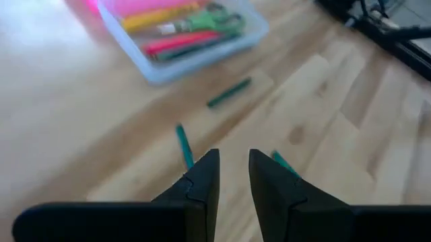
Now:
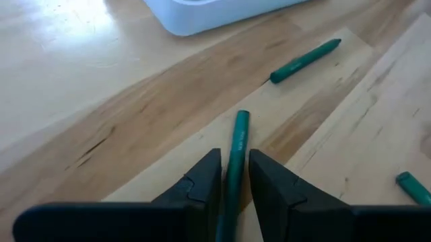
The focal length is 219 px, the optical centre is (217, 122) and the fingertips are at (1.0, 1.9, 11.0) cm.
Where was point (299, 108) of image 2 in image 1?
[223, 120]
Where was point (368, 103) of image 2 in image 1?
[264, 115]
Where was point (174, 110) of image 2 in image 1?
[154, 127]
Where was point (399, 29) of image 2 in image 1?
[293, 68]
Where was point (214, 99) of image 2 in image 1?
[176, 119]
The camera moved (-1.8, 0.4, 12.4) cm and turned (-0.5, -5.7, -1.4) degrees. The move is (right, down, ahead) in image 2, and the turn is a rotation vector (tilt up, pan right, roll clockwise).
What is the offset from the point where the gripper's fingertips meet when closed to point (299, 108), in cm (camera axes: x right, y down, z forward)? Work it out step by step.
Match in image 1: (223, 120)
Lens distortion: small
Corrected for the turn = (223, 120) rotated by (0.5, 5.7, 1.4) degrees = (245, 118)
Disparity in x = 245 - 299 = -54 px
Pixels from centre = 245 - 217 = 28 px
Depth = (focal length * move right - pixels from centre * move ahead) / disparity = (219 * (-1.8) - 28 * 12.4) / (-54) = (-394.2 - 347.2) / (-54) = -741.4 / (-54) = 13.7 cm
Right of the camera = (x - centre x) * depth / focal length = (299 - 217) * 13.7 / 219 = 5.1 cm
Down from the camera = (y - centre y) * depth / focal length = (108 - 122) * 13.7 / 219 = -0.9 cm
Offset = (right, down, depth) - fingertips = (5.1, -0.9, 13.7) - (1.0, 1.9, 11.0) = (4.1, -2.8, 2.7) cm
Would the fingertips close on that exact spot? no
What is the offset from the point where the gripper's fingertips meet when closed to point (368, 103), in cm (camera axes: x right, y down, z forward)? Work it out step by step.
Match in image 1: (264, 115)
Lens distortion: small
Corrected for the turn = (264, 115) rotated by (0.5, 5.7, 1.4) degrees = (288, 114)
Disparity in x = 288 - 368 = -80 px
Pixels from centre = 288 - 217 = 71 px
Depth = (focal length * move right - pixels from centre * move ahead) / disparity = (219 * (-1.8) - 71 * 12.4) / (-80) = (-394.2 - 880.4) / (-80) = -1274.6 / (-80) = 15.9 cm
Right of the camera ≈ 11.2 cm
Down from the camera ≈ -1.4 cm
Offset = (right, down, depth) - fingertips = (11.2, -1.4, 15.9) - (1.0, 1.9, 11.0) = (10.2, -3.3, 4.9) cm
Would the fingertips close on that exact spot? no
